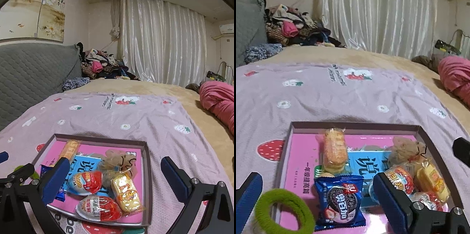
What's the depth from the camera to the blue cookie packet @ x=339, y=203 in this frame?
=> Maybe 16.9 cm.
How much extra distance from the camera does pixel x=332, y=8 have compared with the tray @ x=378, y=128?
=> 154.6 cm behind.
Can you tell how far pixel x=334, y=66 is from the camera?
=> Roughly 71.3 cm from the viewpoint.
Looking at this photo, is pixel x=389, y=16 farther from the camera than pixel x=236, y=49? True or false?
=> true
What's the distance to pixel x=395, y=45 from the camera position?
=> Maybe 243.0 cm.
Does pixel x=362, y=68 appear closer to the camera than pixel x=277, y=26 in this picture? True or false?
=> true
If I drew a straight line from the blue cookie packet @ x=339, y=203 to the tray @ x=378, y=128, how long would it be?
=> Around 20.0 cm.
